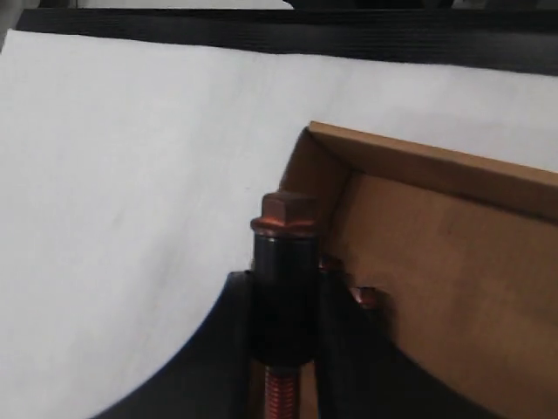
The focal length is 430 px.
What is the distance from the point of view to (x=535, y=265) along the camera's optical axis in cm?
16.4

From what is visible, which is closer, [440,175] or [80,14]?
[440,175]

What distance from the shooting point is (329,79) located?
0.758 ft

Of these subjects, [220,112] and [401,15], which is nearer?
[401,15]

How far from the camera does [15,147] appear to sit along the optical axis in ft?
1.42

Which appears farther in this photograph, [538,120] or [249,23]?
[249,23]

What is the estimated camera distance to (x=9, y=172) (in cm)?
42.6

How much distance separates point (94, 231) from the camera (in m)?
0.33

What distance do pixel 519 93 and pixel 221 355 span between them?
163 mm

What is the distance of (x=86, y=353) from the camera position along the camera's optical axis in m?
0.30

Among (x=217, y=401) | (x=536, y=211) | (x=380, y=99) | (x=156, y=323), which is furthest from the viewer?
(x=156, y=323)

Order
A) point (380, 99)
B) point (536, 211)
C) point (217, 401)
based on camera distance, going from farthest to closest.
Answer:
1. point (380, 99)
2. point (536, 211)
3. point (217, 401)

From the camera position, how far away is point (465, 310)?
173 mm

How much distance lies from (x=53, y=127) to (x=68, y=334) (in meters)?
0.20

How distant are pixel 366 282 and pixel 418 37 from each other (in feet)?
0.41

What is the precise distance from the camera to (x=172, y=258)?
26.1 centimetres

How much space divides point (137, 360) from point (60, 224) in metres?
0.15

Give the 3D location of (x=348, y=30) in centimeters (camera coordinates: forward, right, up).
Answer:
(24.0, 3.7, 8.9)

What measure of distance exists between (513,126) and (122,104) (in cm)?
29.5

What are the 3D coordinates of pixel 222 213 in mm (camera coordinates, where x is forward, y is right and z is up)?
(248, -35, -13)

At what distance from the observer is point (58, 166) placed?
38.2cm

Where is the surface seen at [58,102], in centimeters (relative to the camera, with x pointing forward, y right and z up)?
(41.4, -21.5, 8.5)

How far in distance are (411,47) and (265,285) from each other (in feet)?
0.53
